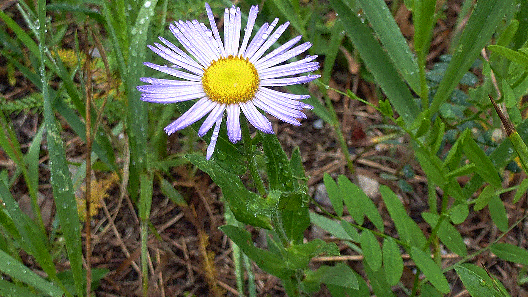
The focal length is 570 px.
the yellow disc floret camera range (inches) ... 5.5
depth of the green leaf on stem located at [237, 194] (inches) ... 5.8
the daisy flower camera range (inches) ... 5.6
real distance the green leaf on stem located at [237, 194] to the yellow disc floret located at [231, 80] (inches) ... 1.2
